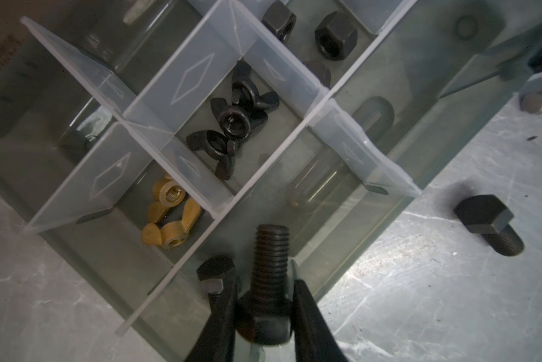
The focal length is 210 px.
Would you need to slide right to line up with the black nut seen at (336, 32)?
Yep.
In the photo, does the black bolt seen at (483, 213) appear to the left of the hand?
Nope.
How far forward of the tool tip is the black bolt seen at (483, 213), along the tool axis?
The black bolt seen at (483, 213): 46 mm.
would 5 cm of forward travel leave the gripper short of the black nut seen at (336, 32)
Yep.
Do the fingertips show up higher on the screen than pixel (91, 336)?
Yep.
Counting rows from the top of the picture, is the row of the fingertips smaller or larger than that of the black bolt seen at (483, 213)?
The row number is larger for the fingertips.
